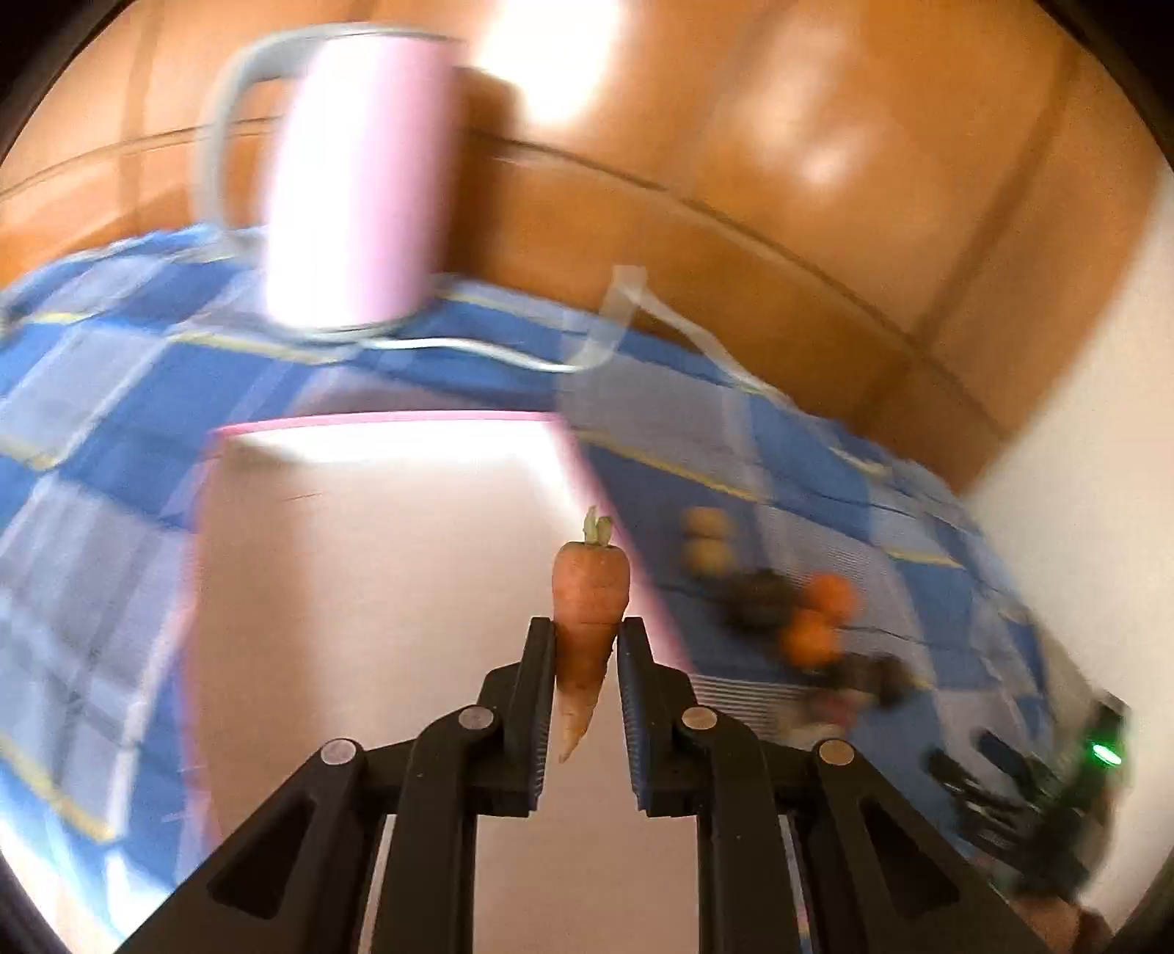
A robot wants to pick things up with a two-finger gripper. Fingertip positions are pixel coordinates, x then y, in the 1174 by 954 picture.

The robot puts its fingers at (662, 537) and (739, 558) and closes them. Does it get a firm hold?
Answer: Yes

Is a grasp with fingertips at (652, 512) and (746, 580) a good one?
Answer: No

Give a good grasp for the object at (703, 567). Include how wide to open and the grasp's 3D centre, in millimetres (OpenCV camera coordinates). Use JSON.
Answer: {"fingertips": [[672, 539], [731, 558]], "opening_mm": 45, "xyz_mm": [77, 24, 280]}

